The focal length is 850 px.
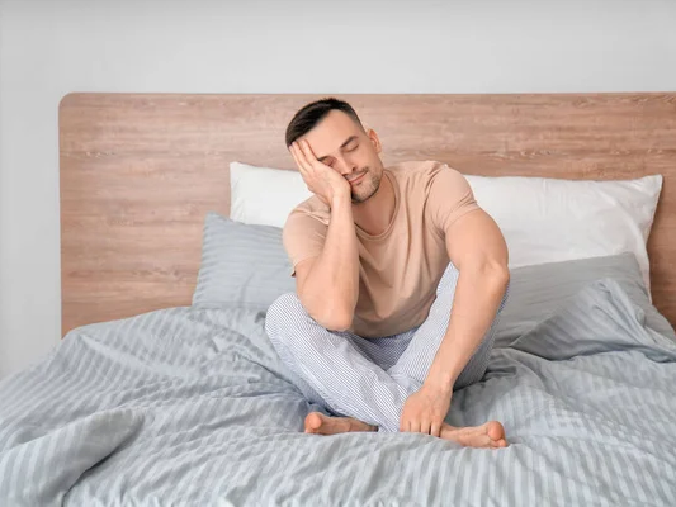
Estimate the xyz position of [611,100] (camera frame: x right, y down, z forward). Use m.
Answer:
(0.89, -0.49, 2.75)

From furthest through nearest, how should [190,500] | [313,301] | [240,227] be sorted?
1. [240,227]
2. [313,301]
3. [190,500]

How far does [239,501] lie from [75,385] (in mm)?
761

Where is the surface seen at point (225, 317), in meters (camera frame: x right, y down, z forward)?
(-0.29, 0.17, 2.22)

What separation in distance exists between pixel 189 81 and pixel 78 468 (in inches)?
74.1

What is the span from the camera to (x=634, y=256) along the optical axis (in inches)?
98.6

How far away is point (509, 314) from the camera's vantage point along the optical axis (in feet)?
7.65

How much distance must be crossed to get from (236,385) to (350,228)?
42 centimetres

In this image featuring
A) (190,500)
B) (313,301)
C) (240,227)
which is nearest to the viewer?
(190,500)

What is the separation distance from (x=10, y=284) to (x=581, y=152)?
2.04m

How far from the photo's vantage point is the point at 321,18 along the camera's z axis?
2.89m

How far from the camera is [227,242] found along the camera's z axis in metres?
2.56

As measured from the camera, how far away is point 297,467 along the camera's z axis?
1327 mm

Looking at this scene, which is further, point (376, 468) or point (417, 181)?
point (417, 181)

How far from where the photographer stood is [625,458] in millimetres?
1364

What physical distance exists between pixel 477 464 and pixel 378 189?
2.62ft

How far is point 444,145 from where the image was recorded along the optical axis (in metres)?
2.82

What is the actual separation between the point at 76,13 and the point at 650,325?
2.13 meters

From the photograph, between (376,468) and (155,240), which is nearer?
(376,468)

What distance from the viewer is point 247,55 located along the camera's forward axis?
2.92m

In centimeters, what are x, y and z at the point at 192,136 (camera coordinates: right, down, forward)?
(-49, -40, 288)

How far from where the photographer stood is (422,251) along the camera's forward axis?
1.91m

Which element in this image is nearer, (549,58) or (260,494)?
(260,494)
